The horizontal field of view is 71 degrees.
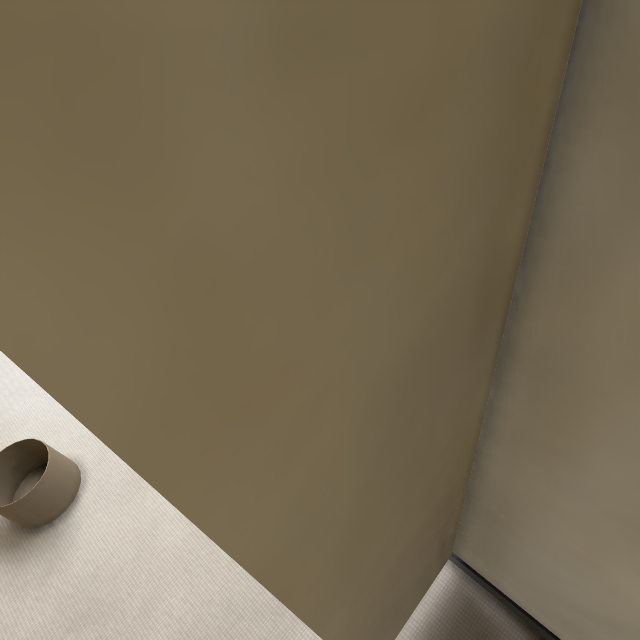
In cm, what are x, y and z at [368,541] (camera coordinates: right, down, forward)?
(6.3, 28.8, 58.7)

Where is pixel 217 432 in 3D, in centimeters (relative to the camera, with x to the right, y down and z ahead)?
(-5.5, 6.0, 24.2)

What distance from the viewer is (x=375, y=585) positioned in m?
0.753

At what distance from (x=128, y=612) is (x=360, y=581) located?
1337 mm

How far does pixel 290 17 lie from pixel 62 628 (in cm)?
204.7

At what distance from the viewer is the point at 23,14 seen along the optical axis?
0.359 ft

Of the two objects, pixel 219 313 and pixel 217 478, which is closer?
pixel 219 313

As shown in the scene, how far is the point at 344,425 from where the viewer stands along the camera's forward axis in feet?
1.191

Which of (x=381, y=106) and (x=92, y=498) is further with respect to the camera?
(x=92, y=498)

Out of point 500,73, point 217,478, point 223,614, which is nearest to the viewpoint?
point 217,478

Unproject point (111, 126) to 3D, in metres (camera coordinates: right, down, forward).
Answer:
(-0.063, -0.058, 0.135)

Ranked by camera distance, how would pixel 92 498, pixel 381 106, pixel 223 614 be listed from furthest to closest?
pixel 92 498 → pixel 223 614 → pixel 381 106

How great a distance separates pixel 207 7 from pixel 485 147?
245mm

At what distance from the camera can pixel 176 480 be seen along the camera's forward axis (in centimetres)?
23.4

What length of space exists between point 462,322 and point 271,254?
1.025 feet

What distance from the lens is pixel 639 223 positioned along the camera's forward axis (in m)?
0.422

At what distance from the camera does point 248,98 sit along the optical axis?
0.543ft

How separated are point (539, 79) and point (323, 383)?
0.930 feet

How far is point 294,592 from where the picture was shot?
1.498 ft

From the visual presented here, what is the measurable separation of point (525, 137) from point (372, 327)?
8.38 inches

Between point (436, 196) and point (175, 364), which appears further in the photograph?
point (436, 196)

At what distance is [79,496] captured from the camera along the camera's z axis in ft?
6.220

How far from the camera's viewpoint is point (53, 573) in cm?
170.3
